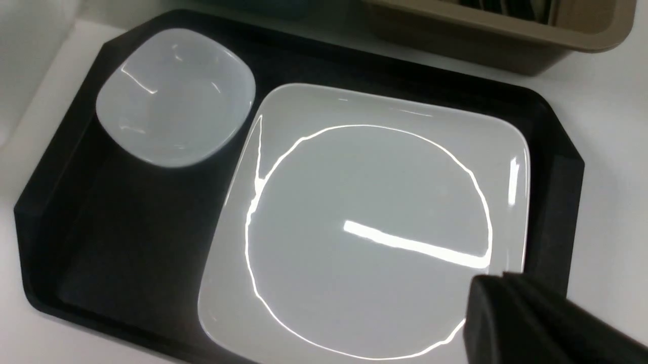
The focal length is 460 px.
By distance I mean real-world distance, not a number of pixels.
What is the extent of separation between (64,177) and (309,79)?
0.23 meters

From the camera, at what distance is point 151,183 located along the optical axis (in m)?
0.40

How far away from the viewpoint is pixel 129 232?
388 mm

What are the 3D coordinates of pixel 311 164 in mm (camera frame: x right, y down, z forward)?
(-20, -23, 397)

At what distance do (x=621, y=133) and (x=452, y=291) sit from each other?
0.22 m

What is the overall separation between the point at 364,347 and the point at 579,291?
0.18 m

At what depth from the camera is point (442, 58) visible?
17.38 inches

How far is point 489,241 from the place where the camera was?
0.37 metres

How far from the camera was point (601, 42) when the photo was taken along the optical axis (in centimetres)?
34.0

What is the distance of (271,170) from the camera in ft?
1.30

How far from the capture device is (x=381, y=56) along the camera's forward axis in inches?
17.05

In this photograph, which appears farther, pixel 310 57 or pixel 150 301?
pixel 310 57

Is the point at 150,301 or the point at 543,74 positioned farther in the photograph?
the point at 543,74

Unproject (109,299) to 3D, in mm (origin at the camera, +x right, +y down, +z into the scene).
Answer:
(-180, 87, 371)

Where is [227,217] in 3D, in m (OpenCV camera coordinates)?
(-0.088, 0.022, 0.380)

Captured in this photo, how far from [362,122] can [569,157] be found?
0.17 metres

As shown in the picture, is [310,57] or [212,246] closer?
[212,246]

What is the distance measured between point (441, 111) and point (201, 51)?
0.23 meters

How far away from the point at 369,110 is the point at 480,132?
0.321 ft

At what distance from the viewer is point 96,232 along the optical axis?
0.39 meters

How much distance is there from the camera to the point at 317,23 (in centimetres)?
45.7
